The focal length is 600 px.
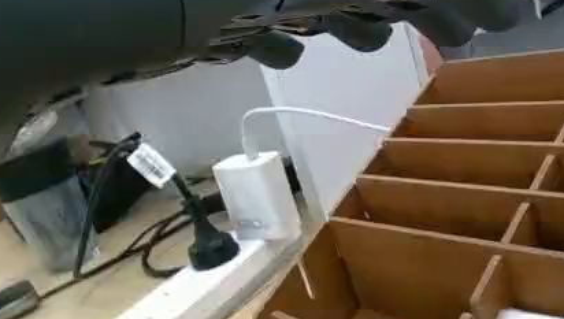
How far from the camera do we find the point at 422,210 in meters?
0.268

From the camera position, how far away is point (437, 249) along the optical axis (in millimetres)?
236

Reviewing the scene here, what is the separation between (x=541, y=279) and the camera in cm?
19.9

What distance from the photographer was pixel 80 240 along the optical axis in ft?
2.153

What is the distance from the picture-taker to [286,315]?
247 mm

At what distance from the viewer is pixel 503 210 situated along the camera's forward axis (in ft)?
0.763

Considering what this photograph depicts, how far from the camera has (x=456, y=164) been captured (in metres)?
0.276

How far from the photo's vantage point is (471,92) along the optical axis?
0.314 meters

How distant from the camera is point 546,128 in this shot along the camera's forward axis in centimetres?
25.8
